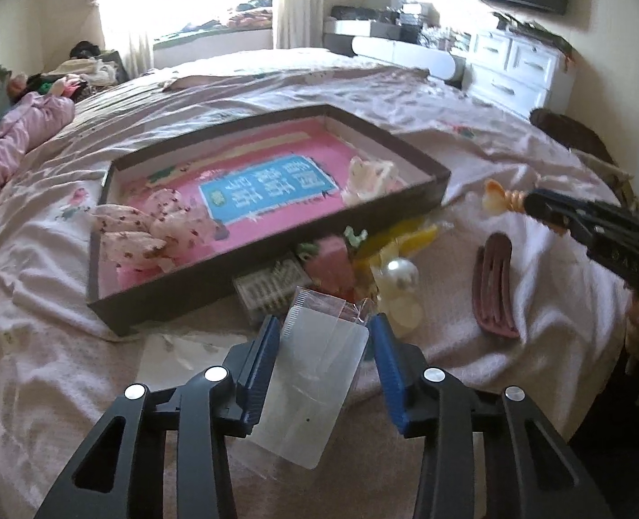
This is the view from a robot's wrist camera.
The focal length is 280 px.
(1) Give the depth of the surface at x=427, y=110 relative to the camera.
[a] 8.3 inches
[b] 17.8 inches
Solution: b
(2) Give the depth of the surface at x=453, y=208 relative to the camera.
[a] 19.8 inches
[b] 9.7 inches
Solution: b
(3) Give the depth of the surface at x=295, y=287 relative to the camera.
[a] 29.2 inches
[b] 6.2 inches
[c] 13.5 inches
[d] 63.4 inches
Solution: b
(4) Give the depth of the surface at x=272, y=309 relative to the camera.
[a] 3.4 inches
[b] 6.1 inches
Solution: b
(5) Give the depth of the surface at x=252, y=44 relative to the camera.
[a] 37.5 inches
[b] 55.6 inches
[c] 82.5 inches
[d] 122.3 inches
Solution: c
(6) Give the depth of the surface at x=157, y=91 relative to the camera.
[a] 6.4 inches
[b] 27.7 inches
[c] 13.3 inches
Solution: b
